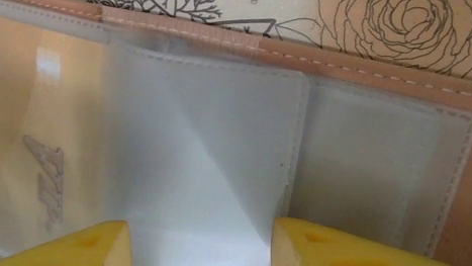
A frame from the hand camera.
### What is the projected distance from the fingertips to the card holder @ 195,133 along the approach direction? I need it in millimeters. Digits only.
9

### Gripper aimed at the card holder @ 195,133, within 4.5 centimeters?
yes

